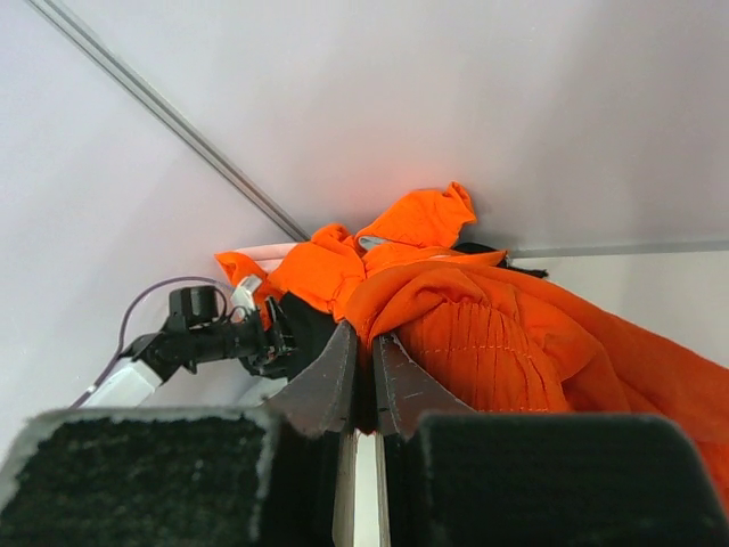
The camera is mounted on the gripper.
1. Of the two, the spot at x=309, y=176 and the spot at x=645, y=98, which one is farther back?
spot at x=309, y=176
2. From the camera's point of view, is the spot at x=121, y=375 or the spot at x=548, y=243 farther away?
spot at x=548, y=243
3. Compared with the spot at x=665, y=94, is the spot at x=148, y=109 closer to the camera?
no
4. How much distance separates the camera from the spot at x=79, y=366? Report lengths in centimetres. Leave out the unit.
79.3
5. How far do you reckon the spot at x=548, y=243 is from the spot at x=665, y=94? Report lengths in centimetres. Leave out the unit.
32.8
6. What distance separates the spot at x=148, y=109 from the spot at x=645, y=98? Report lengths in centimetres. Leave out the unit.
85.3
